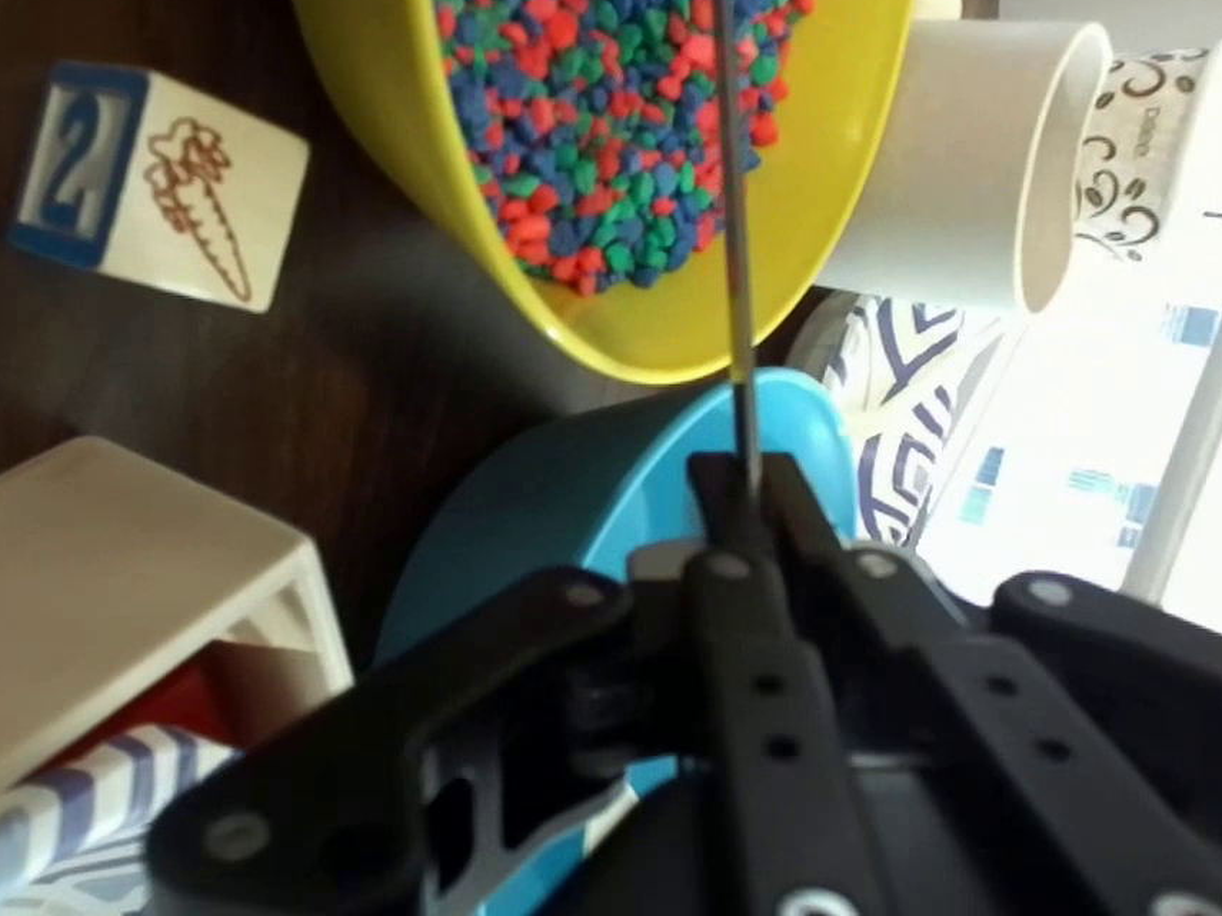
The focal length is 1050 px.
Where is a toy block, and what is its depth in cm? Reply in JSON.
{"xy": [207, 196], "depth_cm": 15.9}
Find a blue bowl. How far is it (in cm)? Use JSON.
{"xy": [506, 502], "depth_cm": 23.4}
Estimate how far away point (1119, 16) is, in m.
1.41
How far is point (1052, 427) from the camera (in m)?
1.33
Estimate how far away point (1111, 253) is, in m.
0.39
